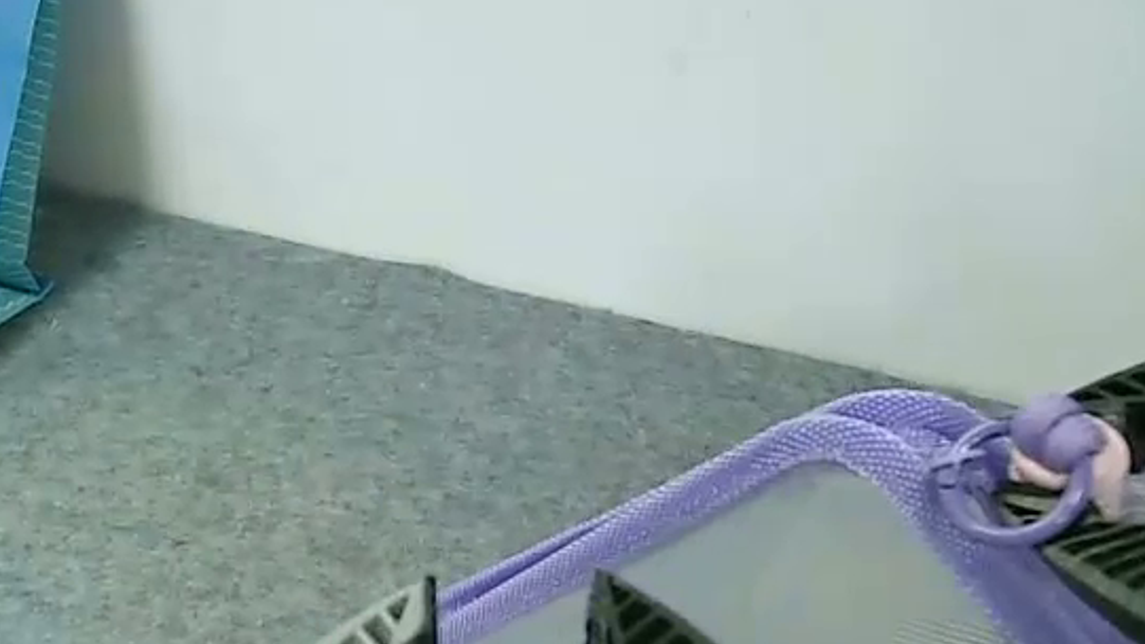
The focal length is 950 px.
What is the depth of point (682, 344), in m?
0.558
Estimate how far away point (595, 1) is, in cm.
44.8
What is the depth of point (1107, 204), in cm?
47.6
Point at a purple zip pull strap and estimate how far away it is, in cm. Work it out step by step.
Location: (1052, 428)
Edge pixels: (1001, 419), (1055, 537)
Apparent span = √((1055 - 1001)² + (537 - 419)²) = 130 px
Physical span ≈ 2.1 cm
Distance = focal length · physical span / apparent span = 950 · 2.1 / 130 = 15.3 cm
